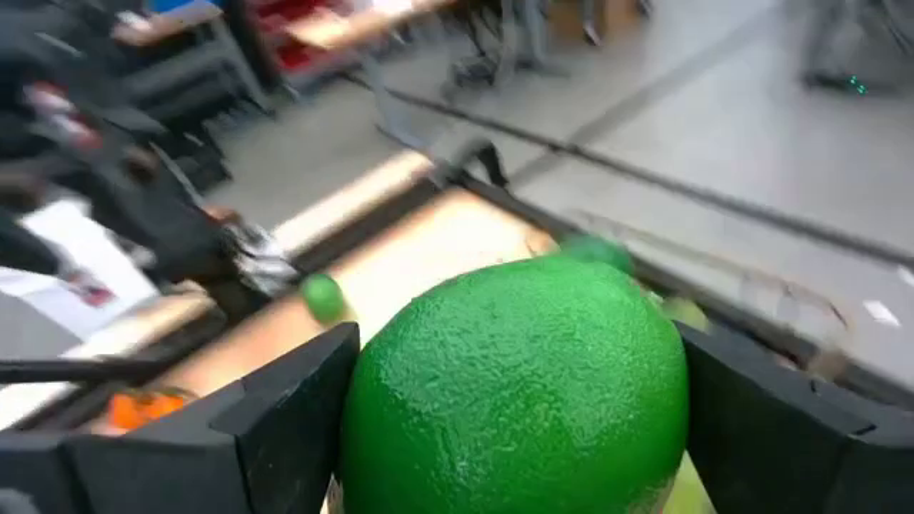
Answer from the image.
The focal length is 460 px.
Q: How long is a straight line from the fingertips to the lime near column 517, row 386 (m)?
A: 0.035
